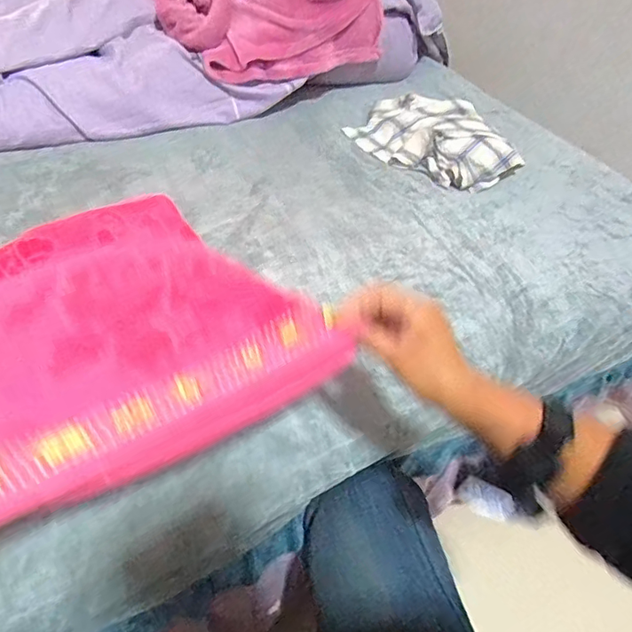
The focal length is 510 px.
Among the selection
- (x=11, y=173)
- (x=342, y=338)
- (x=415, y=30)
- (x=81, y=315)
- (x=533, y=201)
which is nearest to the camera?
(x=342, y=338)

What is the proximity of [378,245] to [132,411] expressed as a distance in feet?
1.502

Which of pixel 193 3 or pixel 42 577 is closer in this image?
pixel 42 577

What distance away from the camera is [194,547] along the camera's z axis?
0.472 metres

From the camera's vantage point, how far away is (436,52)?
1.201 meters

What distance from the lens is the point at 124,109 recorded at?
0.871 m

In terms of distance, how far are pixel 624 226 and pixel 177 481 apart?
77.3 cm

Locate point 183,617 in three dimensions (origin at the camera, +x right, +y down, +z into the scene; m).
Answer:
(-0.148, 0.336, 0.573)

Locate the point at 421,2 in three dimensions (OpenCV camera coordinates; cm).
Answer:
(21.6, -64.3, 105.2)

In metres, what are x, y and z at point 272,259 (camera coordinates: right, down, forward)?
(-0.061, -0.078, 0.708)

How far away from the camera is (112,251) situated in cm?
59.7

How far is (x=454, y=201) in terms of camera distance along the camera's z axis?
84.4cm

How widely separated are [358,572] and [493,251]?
478 millimetres

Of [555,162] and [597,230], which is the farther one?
[555,162]

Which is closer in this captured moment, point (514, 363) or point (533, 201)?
point (514, 363)

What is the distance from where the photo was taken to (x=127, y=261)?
56.9 centimetres

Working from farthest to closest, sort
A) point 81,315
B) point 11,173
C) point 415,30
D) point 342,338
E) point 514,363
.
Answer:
point 415,30 → point 11,173 → point 514,363 → point 81,315 → point 342,338

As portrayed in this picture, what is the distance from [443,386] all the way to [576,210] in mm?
594

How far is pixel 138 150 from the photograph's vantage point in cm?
86.8

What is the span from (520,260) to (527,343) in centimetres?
15.4

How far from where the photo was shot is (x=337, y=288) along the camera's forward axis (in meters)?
0.675

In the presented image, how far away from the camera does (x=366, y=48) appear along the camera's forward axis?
101.5cm

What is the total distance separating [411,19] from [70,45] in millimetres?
655
